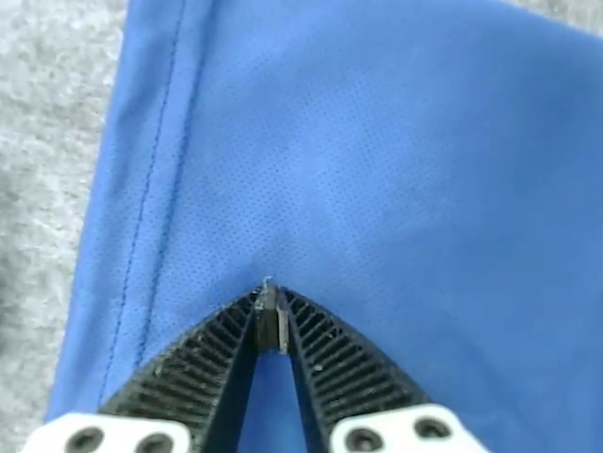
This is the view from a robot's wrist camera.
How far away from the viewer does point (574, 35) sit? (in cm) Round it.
11 centimeters
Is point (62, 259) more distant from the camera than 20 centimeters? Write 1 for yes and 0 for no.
0
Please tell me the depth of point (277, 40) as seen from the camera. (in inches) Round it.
4 inches
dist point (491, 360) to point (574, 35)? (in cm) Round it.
9 centimeters
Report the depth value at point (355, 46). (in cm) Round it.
11 centimeters
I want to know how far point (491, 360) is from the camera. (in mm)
122 millimeters
